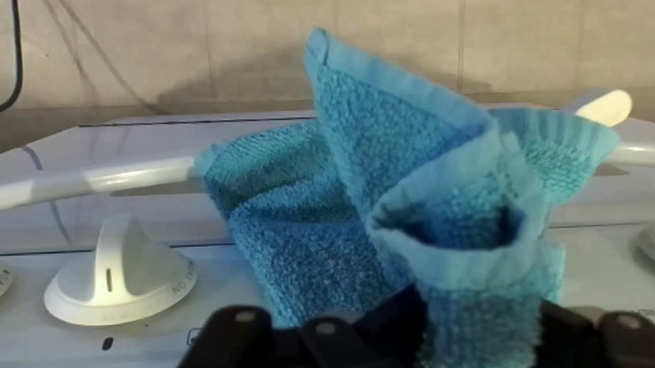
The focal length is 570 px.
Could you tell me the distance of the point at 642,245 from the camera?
0.26 meters

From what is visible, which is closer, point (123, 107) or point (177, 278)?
point (177, 278)

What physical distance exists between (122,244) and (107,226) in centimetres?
1.6

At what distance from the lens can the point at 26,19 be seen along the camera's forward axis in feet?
3.47

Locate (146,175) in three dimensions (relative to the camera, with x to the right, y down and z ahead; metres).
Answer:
(-0.097, -0.004, 0.312)

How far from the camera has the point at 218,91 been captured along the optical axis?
109.8 cm

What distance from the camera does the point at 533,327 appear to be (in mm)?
134

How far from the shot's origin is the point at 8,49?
1068 mm

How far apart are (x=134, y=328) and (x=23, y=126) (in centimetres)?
102.1

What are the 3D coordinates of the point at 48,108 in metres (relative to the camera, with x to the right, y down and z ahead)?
(-0.517, -0.138, 1.094)

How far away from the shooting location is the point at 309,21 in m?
1.07

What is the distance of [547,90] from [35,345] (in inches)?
41.49

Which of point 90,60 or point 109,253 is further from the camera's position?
point 90,60

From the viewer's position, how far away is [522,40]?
107.5cm

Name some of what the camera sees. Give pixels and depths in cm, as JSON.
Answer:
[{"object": "floor", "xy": [326, 4], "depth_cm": 106.4}, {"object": "knobs", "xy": [115, 275], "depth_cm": 21.5}]

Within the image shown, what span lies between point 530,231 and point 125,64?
1.06 metres

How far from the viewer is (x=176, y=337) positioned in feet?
0.70

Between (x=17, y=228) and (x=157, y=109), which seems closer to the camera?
(x=17, y=228)
